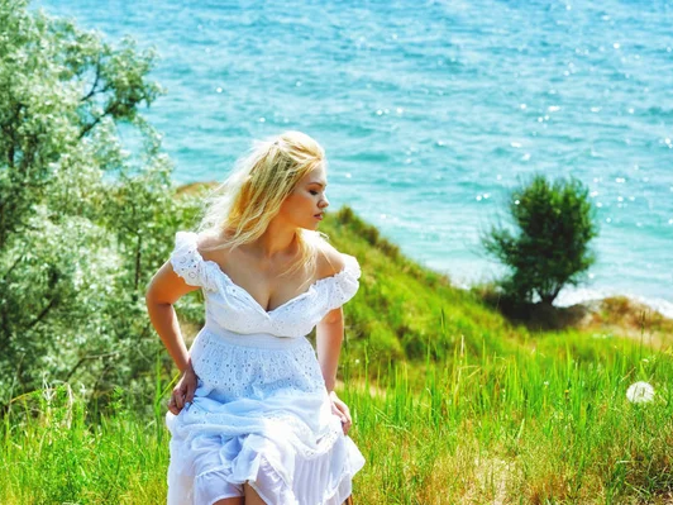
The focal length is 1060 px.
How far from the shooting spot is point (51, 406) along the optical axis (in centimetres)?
439

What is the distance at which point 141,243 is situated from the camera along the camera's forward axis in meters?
10.6

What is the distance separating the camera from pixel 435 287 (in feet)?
52.8

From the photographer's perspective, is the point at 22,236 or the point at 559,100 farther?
the point at 559,100

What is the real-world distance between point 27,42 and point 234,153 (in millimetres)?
13566

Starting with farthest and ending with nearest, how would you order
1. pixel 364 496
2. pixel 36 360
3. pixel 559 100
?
pixel 559 100 → pixel 36 360 → pixel 364 496

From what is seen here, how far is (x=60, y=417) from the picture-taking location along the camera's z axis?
173 inches

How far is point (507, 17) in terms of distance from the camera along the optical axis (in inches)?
1403

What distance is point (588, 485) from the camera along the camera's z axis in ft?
12.7

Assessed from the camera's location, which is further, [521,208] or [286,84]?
[286,84]

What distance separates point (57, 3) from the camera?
118ft

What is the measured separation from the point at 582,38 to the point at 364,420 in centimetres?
3152

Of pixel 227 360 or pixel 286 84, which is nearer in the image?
pixel 227 360

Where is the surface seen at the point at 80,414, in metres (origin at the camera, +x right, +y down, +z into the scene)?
(-1.09, 0.69, 4.47)

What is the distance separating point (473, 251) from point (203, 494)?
1538 cm

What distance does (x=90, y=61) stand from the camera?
11887 mm

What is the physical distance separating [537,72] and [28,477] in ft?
93.8

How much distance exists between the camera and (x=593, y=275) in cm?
1810

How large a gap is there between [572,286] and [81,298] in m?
10.1

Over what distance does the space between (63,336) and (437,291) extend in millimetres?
7705

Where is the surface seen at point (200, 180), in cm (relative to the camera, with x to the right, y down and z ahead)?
(-279, -148, 2168)

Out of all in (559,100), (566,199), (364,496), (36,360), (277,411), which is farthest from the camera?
(559,100)

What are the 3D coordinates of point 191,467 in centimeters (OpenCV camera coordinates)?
(-44, 65, 320)
